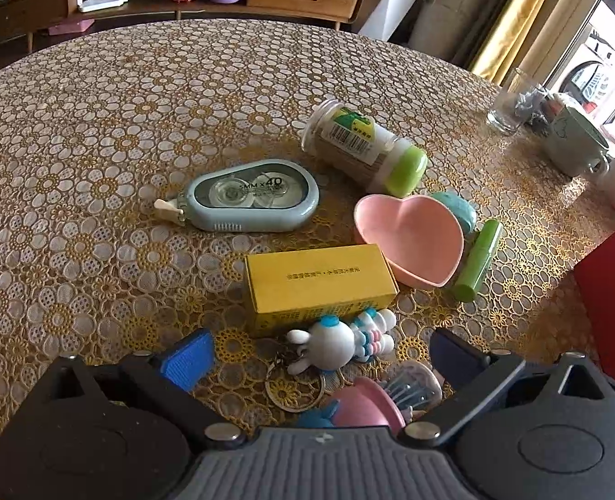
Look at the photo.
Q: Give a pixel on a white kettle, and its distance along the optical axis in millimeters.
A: No white kettle in this image.
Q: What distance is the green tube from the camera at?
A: 208 millimeters.
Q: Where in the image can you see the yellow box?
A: (317, 278)
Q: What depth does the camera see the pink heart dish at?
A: 216 millimeters.
